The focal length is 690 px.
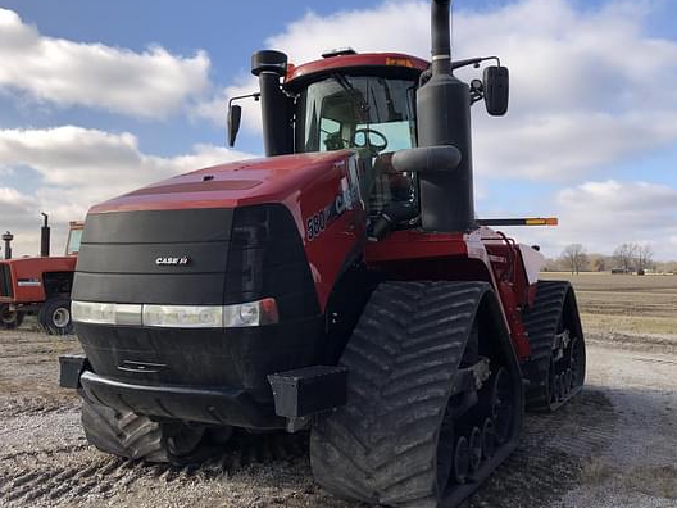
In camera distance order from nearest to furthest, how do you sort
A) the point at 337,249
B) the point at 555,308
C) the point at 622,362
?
the point at 337,249 < the point at 555,308 < the point at 622,362

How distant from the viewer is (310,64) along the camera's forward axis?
5230mm

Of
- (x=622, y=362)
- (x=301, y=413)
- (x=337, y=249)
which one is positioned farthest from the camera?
(x=622, y=362)

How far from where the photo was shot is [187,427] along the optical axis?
4.67 metres

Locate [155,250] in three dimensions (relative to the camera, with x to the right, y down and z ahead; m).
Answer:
(-0.95, -0.02, 3.57)

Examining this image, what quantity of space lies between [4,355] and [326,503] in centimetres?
863

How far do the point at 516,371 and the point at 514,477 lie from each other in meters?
0.73

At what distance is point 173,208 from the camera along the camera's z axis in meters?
3.58

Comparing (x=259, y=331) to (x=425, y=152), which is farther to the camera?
(x=425, y=152)

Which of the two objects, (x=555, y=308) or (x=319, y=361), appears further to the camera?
(x=555, y=308)

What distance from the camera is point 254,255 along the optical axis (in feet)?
11.3

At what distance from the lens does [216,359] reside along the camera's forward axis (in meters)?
3.45

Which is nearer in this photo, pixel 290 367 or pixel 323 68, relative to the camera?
pixel 290 367

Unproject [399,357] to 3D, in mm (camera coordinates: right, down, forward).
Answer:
(325, 552, 3697)

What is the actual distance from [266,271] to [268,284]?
0.07 m

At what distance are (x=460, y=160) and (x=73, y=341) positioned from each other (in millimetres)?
10362

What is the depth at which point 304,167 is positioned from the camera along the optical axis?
400cm

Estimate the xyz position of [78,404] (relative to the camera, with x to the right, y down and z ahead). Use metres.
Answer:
(-2.60, 1.51, 6.86)

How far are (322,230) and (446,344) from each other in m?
0.92

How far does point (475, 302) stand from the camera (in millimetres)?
3977

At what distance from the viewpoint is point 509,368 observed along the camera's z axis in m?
4.97

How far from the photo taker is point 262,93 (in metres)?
5.48

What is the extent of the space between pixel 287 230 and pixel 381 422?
42.9 inches
